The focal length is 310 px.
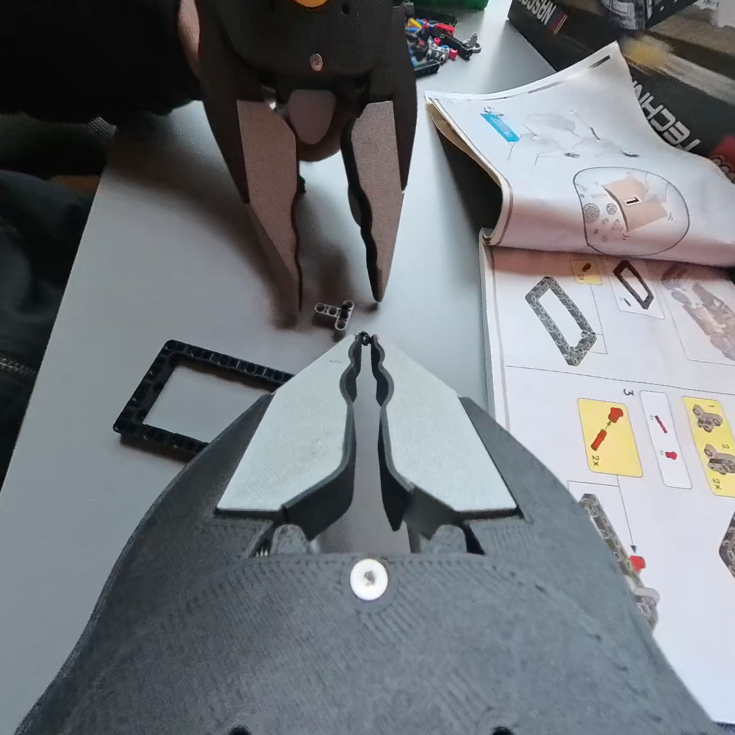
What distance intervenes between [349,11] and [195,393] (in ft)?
0.641

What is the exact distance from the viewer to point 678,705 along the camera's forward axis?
0.041m

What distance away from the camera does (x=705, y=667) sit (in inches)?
5.35

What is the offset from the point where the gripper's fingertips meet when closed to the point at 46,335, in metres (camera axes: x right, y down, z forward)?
(-0.193, -0.005, 0.034)

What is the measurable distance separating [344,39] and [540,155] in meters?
0.178

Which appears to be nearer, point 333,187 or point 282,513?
point 282,513

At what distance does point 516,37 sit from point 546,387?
475 millimetres

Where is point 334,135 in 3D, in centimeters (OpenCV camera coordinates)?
(-2.0, -13.9, 18.5)

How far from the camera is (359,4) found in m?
0.132

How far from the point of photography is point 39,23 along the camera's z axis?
0.191 meters

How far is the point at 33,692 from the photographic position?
4.77 inches

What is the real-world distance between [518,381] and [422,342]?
2.45 inches

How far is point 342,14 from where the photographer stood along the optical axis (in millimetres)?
132

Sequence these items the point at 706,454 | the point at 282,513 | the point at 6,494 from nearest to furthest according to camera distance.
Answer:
the point at 282,513, the point at 6,494, the point at 706,454

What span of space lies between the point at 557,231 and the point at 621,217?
4.2 centimetres

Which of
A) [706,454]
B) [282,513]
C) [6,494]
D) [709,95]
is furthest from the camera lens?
[709,95]

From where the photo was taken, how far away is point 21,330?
177 millimetres

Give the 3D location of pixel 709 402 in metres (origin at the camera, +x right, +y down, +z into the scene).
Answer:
(0.210, 0.021, 0.190)

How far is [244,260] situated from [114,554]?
0.179 m

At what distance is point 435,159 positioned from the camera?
0.904 ft

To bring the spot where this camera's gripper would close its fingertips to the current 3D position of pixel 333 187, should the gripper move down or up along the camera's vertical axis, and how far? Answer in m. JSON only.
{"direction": "up", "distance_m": 0.134}

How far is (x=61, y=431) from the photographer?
16.1 centimetres

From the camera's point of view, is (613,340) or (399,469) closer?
(399,469)

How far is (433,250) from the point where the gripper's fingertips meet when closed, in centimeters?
11.8

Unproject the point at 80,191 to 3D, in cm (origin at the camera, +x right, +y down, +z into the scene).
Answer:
(-20.6, -12.7, 22.2)

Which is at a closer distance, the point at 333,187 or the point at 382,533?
the point at 382,533

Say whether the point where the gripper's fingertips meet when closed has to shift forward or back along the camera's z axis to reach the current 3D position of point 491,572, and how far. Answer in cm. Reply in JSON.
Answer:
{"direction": "back", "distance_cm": 10.2}
